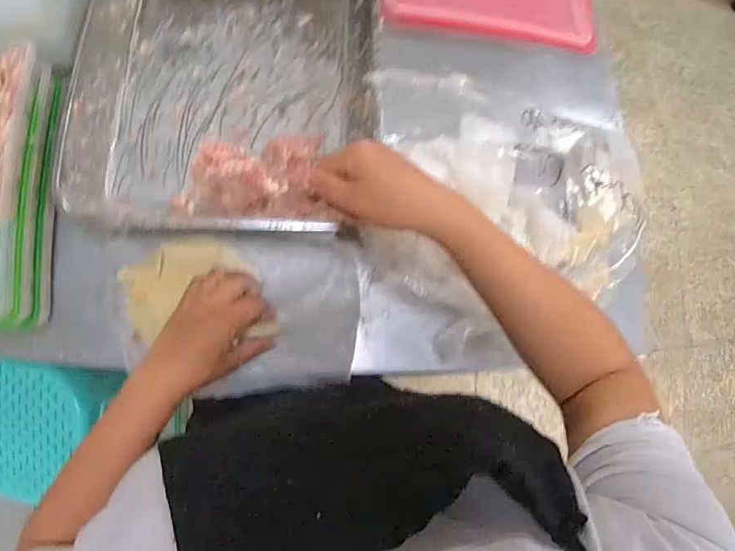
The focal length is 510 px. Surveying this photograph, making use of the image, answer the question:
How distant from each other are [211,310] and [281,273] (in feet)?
0.360

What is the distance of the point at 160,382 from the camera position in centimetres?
40.0

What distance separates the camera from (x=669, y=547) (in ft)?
0.615

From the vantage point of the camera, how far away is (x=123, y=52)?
0.516 m

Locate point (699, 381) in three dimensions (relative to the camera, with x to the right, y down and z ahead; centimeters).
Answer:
(118.8, 39.4, 150.2)

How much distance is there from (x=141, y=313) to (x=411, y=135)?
0.338 metres

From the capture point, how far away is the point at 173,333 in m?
0.419

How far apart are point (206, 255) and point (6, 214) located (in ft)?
0.698

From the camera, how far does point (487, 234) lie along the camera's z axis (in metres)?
0.377

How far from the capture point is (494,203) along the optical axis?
0.516 metres

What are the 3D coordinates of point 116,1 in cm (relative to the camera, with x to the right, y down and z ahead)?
(-30.0, -32.7, 48.8)

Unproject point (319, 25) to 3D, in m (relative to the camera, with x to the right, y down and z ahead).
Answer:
(-0.056, -0.304, 0.563)

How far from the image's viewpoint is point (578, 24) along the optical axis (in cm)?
60.6

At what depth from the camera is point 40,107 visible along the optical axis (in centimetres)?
43.6

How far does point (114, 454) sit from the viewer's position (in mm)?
370
